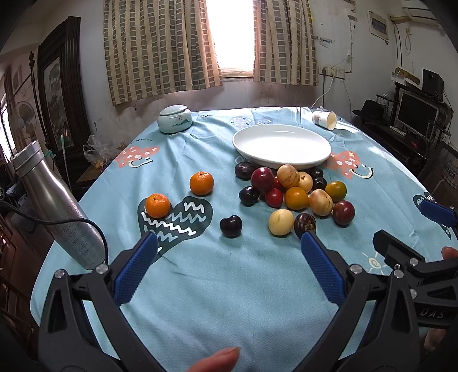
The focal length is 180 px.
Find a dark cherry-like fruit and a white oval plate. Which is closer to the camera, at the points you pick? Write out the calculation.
Dark cherry-like fruit: at (231, 226), depth ~ 24.3 cm
White oval plate: at (272, 145), depth ~ 46.5 cm
Comparison: 24.3 < 46.5
Closer to the camera: dark cherry-like fruit
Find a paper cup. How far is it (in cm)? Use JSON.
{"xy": [326, 119], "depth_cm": 53.3}
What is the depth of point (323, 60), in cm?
95.6
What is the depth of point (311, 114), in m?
0.681
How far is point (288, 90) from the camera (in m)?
1.127
